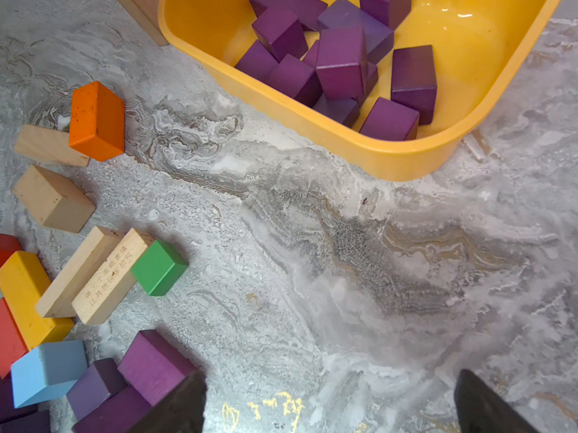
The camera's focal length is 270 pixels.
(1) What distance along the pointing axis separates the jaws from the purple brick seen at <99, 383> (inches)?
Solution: Around 2.6 inches forward.
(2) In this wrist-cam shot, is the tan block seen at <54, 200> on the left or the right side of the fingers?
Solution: Left, judging by the image.
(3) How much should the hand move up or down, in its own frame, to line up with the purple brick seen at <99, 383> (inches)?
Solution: Go 3.6 inches down.
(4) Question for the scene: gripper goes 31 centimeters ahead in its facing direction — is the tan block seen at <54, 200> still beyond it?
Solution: No.
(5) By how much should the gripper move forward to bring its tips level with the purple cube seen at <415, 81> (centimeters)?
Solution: The purple cube seen at <415, 81>: 14.3 centimeters.
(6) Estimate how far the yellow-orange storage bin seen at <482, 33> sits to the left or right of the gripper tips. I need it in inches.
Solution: Approximately 4.5 inches to the right.
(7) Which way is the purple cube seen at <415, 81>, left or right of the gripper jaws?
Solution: It's right for the purple cube seen at <415, 81>.
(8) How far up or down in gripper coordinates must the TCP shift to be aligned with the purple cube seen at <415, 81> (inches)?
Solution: Shift 3.6 inches up.
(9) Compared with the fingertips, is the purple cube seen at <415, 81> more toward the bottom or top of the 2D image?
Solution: The purple cube seen at <415, 81> is nearer the top of the 2D image than the fingertips.
